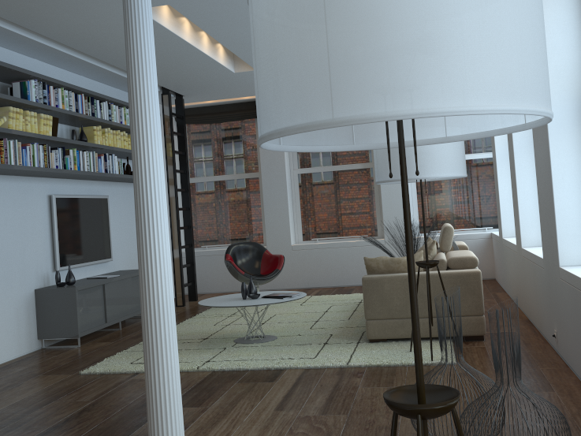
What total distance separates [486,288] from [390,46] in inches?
326

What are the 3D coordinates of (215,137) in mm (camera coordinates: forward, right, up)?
(11359, -1223, 1313)

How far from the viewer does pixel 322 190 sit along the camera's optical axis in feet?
36.1

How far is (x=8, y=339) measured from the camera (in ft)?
21.5

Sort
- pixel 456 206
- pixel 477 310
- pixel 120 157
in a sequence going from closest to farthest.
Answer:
1. pixel 477 310
2. pixel 120 157
3. pixel 456 206

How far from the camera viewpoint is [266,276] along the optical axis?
29.7ft

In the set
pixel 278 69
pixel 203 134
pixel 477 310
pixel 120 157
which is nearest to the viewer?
pixel 278 69

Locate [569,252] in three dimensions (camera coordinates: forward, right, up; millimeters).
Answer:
(4864, 1929, -239)

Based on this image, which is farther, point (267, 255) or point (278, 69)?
point (267, 255)

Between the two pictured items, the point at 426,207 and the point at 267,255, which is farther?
the point at 426,207

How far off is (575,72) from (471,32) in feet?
12.7

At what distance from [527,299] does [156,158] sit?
4378 millimetres

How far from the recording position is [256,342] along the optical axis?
6.43 metres

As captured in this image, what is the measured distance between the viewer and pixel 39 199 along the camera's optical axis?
7.20 metres

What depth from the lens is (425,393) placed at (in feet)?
5.79

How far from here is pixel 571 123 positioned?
4.84 metres

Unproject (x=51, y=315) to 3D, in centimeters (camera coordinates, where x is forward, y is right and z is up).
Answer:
(700, -238, -97)

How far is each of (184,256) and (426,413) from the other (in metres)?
9.71

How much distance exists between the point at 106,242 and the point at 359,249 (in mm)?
3882

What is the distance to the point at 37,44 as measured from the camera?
265 inches

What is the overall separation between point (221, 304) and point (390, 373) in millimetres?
1870

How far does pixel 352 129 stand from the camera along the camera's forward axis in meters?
2.04

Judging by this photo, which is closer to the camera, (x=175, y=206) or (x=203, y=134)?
(x=175, y=206)
